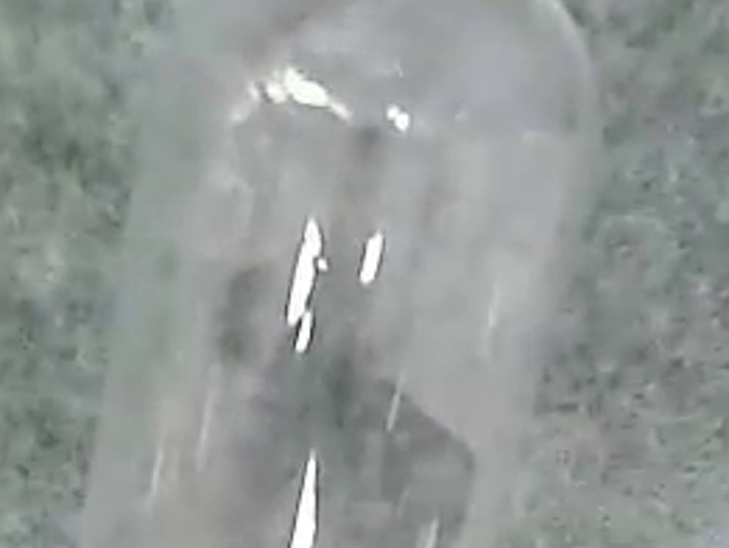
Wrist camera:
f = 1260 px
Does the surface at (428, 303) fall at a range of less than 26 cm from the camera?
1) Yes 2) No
1
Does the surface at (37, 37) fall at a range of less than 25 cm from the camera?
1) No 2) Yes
2
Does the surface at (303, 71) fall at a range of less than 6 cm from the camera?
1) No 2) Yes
1
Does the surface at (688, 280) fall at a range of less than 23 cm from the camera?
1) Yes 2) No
1
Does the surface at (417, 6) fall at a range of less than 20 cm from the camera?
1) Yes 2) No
1
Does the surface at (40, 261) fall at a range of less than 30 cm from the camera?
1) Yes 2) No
1
